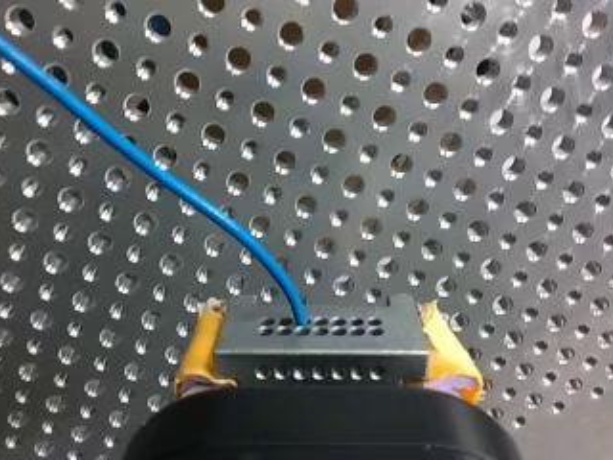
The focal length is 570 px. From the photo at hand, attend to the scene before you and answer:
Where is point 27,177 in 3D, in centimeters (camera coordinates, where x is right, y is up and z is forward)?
(-10.3, 1.9, 21.6)

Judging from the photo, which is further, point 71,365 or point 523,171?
point 71,365

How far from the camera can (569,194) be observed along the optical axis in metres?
0.24

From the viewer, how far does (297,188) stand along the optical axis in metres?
0.23

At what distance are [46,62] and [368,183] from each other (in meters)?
0.12

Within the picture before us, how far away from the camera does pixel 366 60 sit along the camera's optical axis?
21.2 centimetres

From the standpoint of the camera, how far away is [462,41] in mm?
207

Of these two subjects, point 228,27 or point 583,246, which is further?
point 583,246

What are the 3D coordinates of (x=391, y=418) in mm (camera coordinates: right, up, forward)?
(12, -27, 82)

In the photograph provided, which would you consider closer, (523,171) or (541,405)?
(523,171)

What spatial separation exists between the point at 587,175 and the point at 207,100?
5.96 inches

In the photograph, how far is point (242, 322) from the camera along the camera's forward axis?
11.4cm

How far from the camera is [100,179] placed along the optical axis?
21.8 centimetres

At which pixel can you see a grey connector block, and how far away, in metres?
[322,363], 0.107 metres

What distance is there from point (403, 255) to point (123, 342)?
126 millimetres

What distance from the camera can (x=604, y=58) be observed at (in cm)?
21.3

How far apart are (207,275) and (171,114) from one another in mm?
69

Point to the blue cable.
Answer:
(138, 160)

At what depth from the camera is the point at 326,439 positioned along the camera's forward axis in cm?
7.9
